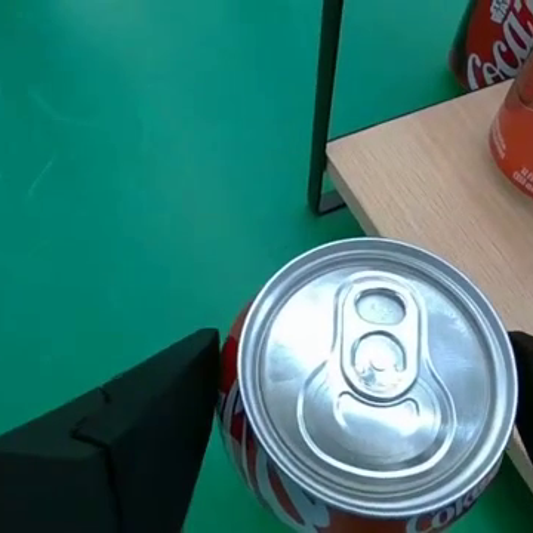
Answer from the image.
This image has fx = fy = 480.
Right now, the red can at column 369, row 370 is 27mm from the gripper tips.
